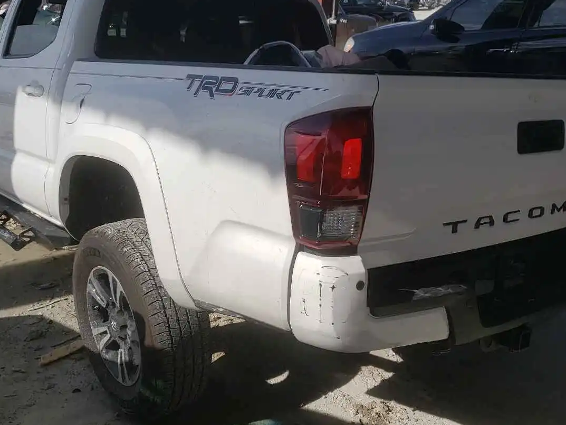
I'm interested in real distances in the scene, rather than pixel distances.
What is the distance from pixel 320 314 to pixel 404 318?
300mm

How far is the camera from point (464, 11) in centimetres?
614

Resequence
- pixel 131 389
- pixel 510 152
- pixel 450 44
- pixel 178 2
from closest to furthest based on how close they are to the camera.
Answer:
1. pixel 510 152
2. pixel 131 389
3. pixel 178 2
4. pixel 450 44

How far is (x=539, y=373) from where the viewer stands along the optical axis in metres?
3.43

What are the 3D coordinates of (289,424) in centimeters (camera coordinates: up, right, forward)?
(-91, 3, 300)

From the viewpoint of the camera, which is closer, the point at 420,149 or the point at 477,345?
the point at 420,149

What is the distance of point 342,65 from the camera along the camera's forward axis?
3540 millimetres

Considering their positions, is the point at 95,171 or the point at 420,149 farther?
the point at 95,171

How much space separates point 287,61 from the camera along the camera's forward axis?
11.4 ft

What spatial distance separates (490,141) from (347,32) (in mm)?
5357

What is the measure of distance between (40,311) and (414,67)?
393 centimetres

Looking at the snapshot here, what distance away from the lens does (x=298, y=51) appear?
337 cm

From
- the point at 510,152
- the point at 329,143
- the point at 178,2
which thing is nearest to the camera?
the point at 329,143

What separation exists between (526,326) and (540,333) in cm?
130

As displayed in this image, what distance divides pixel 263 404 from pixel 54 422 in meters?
0.92

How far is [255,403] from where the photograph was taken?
3.15 m

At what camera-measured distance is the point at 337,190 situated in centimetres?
207

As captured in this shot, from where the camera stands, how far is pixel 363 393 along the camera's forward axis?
3248 millimetres

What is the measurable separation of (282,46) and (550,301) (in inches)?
68.9

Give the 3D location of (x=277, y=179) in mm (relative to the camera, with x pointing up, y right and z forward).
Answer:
(103, -18, 2148)

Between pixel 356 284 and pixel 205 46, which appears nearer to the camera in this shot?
pixel 356 284

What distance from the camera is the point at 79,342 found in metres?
3.69

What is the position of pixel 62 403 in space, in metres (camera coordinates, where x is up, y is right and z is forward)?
(-0.87, -1.01, 3.16)
